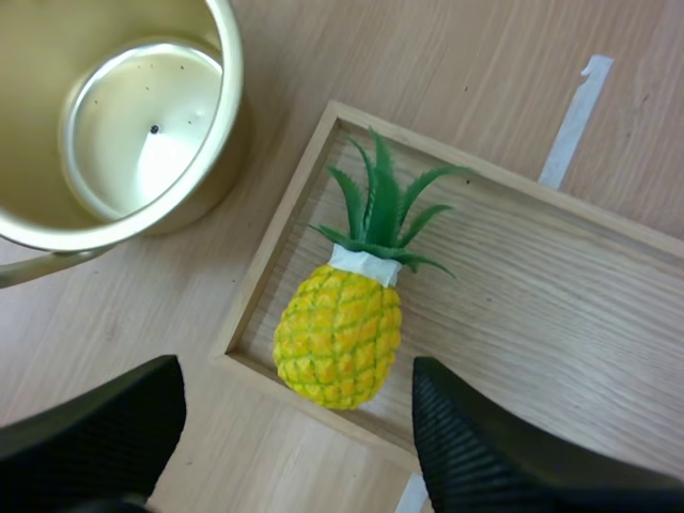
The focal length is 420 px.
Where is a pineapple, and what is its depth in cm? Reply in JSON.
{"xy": [336, 342], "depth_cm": 17.4}
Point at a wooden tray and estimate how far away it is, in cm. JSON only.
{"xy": [559, 317], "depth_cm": 21.8}
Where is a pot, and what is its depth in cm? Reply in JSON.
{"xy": [122, 90], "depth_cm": 26.7}
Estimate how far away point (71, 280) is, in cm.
26.7
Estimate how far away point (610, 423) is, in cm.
21.0
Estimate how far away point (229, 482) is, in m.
0.241
